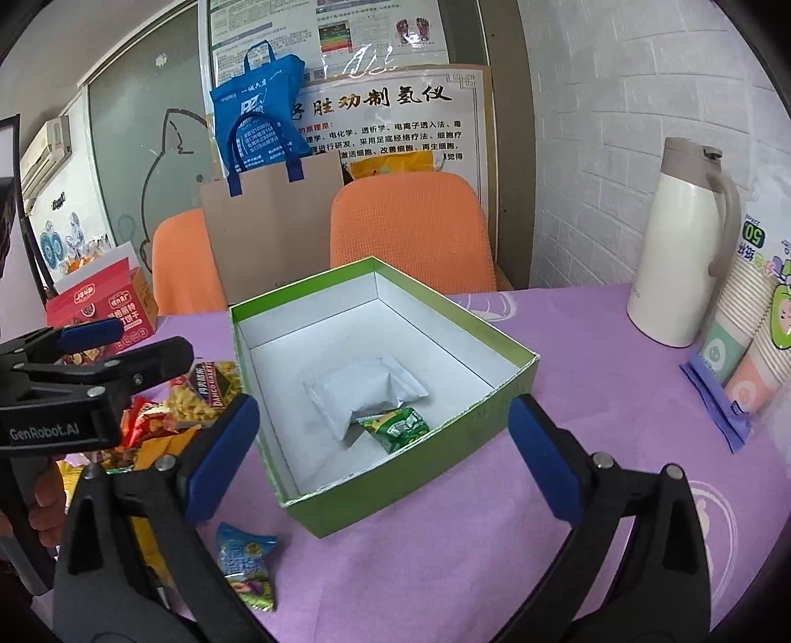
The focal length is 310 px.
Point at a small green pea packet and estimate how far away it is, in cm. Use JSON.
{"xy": [395, 428], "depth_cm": 21.3}
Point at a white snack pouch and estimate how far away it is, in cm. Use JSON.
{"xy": [363, 390], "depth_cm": 24.6}
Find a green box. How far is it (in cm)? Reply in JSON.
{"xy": [514, 383], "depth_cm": 19.5}
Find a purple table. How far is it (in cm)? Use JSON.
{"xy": [493, 528], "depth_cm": 16.0}
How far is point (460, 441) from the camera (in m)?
0.191
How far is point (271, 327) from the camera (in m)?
0.368
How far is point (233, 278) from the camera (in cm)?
79.0
